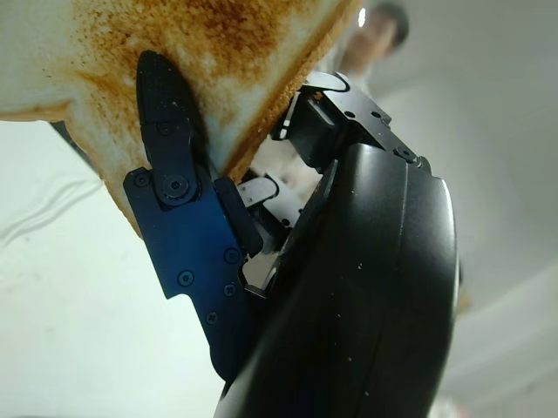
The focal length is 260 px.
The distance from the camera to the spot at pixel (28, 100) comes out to 10.9 centimeters.
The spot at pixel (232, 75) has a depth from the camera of 9.5 centimeters.
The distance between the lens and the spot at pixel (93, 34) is 9.8 centimeters.
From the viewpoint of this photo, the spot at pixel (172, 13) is 9.3 centimeters away.
